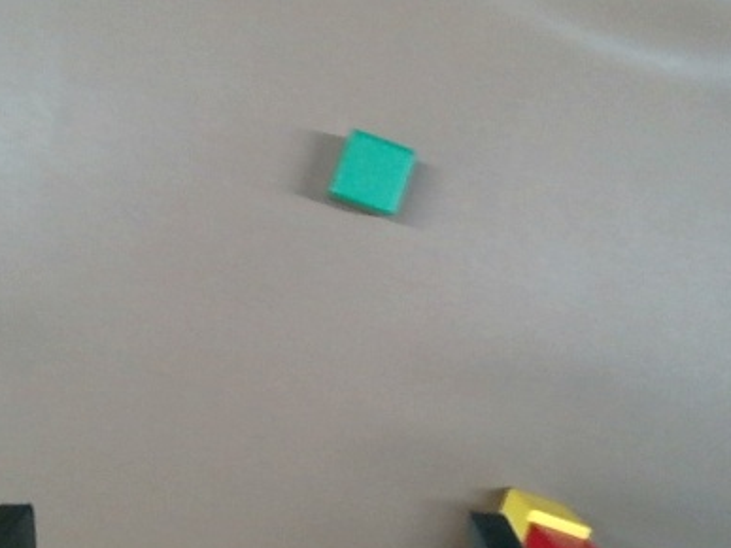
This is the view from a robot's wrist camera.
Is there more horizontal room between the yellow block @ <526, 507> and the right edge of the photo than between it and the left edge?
No.
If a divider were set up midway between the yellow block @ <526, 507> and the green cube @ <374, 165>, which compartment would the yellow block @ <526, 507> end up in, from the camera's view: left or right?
Right.
